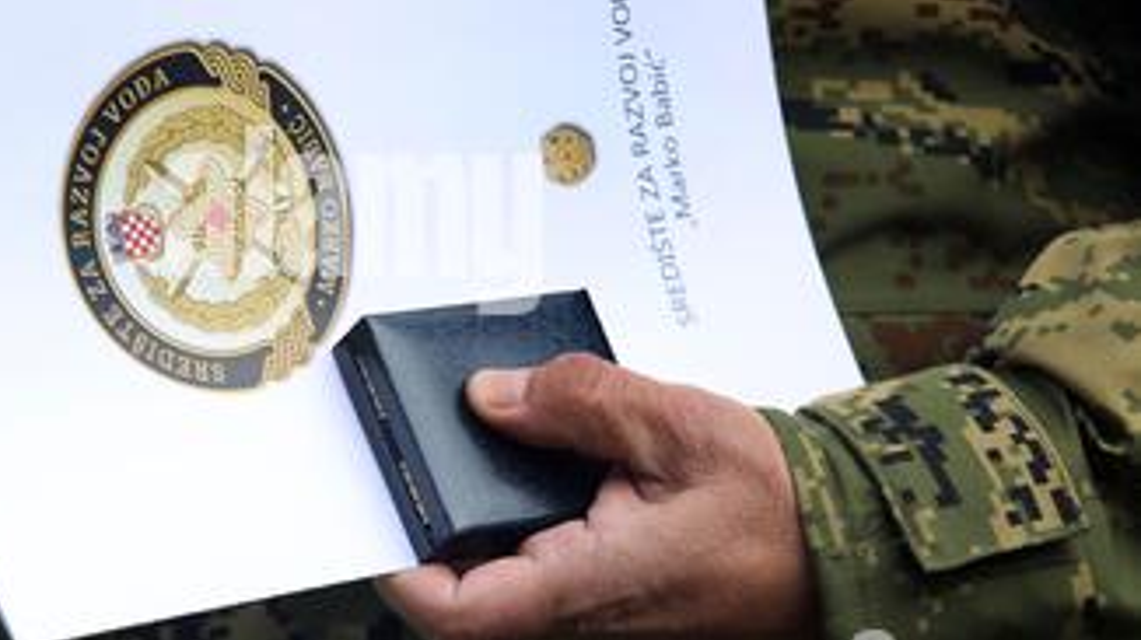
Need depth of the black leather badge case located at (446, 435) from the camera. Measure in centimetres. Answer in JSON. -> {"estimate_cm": 107.4}
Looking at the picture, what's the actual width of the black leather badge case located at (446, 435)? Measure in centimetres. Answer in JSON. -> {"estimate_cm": 6.5}
